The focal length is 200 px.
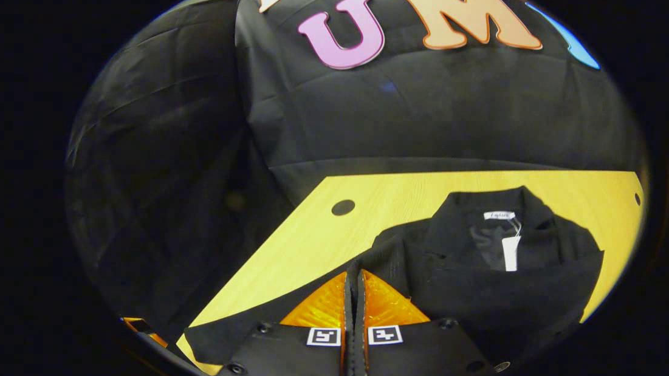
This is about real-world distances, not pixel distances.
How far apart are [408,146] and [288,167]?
0.544 metres

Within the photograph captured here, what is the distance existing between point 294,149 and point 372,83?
17.55 inches

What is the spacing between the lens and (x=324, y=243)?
12.53 inches

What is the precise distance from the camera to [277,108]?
2.431ft

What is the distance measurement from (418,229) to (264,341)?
0.266m

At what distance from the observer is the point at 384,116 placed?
0.565 meters

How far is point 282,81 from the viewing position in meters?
0.660

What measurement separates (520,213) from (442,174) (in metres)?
0.208

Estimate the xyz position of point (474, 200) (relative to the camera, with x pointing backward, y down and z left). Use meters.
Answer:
(-0.273, 0.019, -0.230)

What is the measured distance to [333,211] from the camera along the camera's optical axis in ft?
1.317

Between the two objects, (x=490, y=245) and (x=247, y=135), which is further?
(x=247, y=135)

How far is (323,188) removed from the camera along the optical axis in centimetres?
51.8

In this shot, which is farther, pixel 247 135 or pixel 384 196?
pixel 247 135

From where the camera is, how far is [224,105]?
0.718 metres

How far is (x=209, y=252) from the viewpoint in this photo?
76.3cm

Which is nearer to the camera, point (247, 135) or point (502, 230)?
point (502, 230)

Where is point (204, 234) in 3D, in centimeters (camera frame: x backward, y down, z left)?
(-75.5, 22.6, 60.5)
